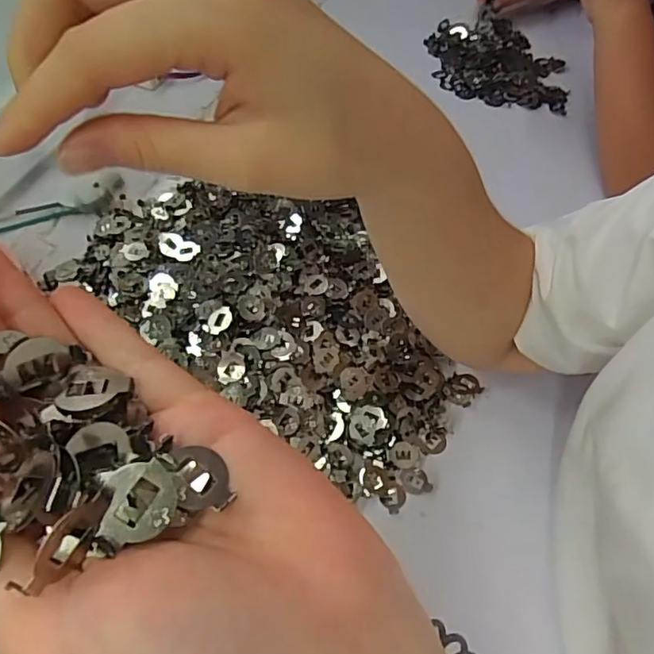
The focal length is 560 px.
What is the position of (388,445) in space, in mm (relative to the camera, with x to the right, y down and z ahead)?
(39, 74, 353)

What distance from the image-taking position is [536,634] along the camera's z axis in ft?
0.989

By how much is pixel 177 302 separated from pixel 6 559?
10.74 inches

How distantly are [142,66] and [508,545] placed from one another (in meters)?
0.308

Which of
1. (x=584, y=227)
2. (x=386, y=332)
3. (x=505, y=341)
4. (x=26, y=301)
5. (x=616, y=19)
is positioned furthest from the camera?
(x=616, y=19)

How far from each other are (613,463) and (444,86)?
495 millimetres

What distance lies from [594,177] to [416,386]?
0.329m

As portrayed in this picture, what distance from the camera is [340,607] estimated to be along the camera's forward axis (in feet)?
0.401

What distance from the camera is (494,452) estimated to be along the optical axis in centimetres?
35.9

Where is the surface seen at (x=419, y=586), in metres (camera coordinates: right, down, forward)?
(0.053, 0.146, 0.318)

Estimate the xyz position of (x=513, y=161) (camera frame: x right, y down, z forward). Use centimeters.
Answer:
(18.3, -16.2, 53.3)

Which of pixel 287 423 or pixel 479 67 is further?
pixel 479 67

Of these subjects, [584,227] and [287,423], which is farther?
[287,423]

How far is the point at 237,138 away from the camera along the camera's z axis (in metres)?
0.159

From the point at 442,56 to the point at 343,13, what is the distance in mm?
175

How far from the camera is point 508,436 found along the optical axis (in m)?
0.366

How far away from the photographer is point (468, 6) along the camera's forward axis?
740 millimetres

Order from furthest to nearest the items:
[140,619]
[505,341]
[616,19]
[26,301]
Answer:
[616,19], [505,341], [26,301], [140,619]

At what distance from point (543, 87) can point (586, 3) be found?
144 mm

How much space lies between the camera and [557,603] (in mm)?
310

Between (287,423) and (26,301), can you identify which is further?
(287,423)

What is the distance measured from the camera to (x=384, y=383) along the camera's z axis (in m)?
0.370

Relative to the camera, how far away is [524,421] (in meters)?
0.370
